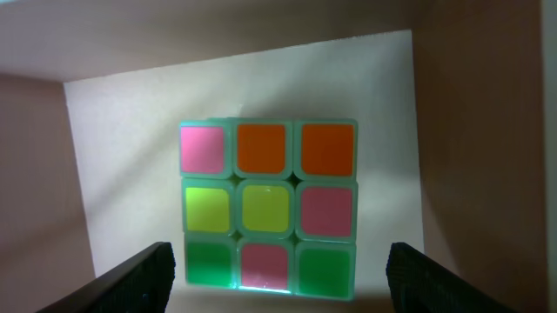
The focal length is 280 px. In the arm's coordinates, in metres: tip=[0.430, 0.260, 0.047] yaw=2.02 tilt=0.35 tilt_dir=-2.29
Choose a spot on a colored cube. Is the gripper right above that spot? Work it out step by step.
Colored cube: pixel (325, 199)
Spot straight below the gripper: (275, 258)
Gap right in the image ≈ 0.017 m
Gap up in the image ≈ 0.023 m
Image right, in the arm's axes = (cos(yaw), sin(yaw)) = (cos(2.02), sin(2.02)) = (-0.434, 0.901)
Image up, in the arm's axes = (-sin(yaw), cos(yaw)) = (-0.901, -0.434)
Move = gap right × image right + gap up × image up = 0.017 × (-0.434, 0.901) + 0.023 × (-0.901, -0.434) = (-0.028, 0.005) m
New position = tip + move = (0.430, 0.260) + (-0.028, 0.005) = (0.402, 0.265) m
Length of the move = √((-0.028)² + 0.005²) = 0.028 m
Lined up (within 0.02 m)? 0.028 ≥ 0.02, so no
